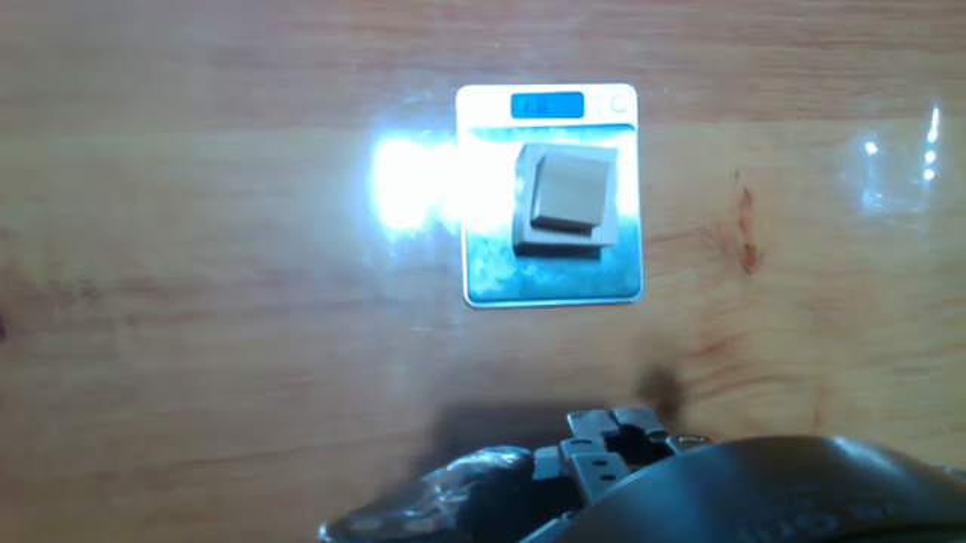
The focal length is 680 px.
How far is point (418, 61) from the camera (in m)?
0.404
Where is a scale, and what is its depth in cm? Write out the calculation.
Location: (510, 115)
Opposite edges: (546, 85), (554, 305)
Size in the image = sqrt((554 - 546)^2 + (305 - 85)^2) = 220 px
Actual size: about 12.8 cm
Depth = focal length * actual size / size in the image = 680 * 12.8 / 220 = 39.6 cm
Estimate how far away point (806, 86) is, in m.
0.420
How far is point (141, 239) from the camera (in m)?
0.392
